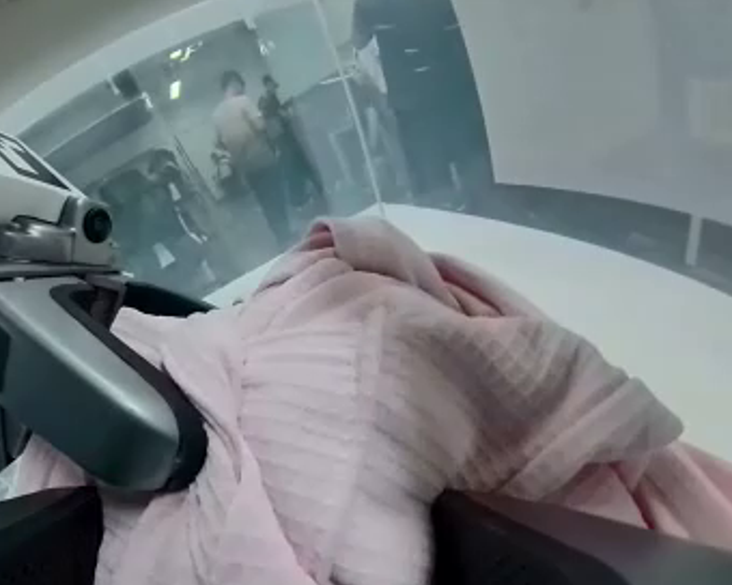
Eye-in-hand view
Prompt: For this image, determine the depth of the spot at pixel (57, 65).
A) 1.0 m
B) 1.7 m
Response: B

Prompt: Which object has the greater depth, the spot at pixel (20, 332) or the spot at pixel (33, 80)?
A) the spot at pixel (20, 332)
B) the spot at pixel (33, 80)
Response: B

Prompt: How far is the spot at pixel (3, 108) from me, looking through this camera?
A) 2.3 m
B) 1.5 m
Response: B

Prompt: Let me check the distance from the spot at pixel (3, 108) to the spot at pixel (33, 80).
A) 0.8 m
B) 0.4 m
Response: B

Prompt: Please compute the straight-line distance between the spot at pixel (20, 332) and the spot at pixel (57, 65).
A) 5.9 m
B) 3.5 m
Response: B

